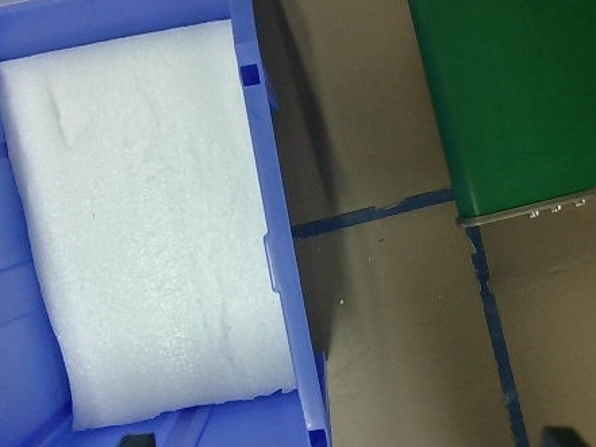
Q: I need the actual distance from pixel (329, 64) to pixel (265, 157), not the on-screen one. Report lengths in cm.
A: 15.5 cm
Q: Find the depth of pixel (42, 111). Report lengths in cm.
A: 41.9 cm
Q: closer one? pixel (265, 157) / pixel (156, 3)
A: Pixel (265, 157)
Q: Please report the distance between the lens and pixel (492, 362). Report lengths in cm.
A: 45.5 cm
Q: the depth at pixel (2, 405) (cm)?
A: 35.9 cm
